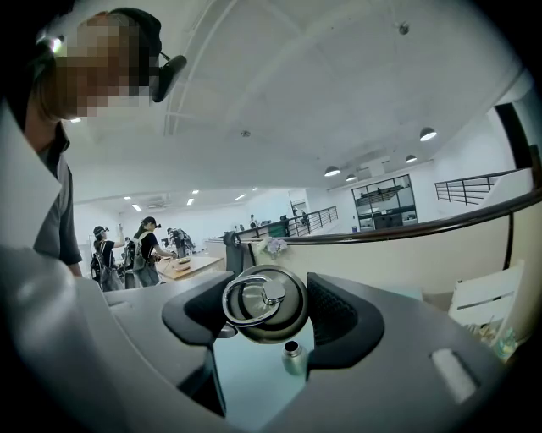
### Is the spot at [299, 134] out past 2.3 meters from the camera?
yes

### By what amount is the spot at [245, 193] deeper than the spot at [356, 121]? Answer in m. No need to be exact.
2.9 meters

### Could you estimate how far the spot at [387, 211] is from the camera? Answer in m. No need to be exact.
5.0 meters

### Depth estimate for the spot at [295, 109], please. Answer in m. No need to be exact.
2.5 meters

### Need depth of the spot at [385, 186] from the camera. Answer in m. No need to be exact.
5.1 meters

### If you stretched a string from the spot at [295, 109] straight to the spot at [387, 211], how long would it be? Answer in m. No need to be exact.
6.2 meters

